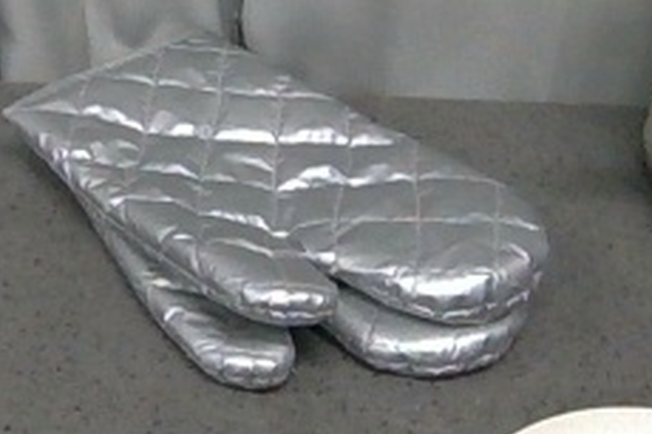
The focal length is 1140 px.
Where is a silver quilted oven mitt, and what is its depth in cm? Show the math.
Position in the image: (256, 208)
Edges: (14, 103), (500, 354)
Span in pixels = √((500 − 14)² + (354 − 103)²) = 547 px
Real span ≈ 28.2 cm
Distance from the camera = focal length × real span / span in pixels = 1140 × 28.2 / 547 = 58.8 cm
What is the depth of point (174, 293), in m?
0.516
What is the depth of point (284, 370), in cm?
48.4
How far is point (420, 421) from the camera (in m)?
0.480
